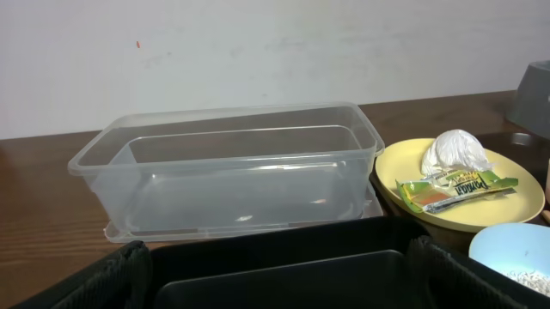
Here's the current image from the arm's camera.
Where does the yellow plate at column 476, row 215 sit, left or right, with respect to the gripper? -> right
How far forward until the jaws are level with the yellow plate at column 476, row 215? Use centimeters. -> 18.2 cm
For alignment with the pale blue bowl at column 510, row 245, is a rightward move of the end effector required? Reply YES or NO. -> YES
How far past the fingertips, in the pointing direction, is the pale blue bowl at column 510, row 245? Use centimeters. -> 11.4 cm
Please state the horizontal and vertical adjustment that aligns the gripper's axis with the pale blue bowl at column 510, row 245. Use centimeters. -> 20.8 cm right, then 10.7 cm down
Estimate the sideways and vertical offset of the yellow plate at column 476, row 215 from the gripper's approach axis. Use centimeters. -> 22.7 cm right, then 12.8 cm down
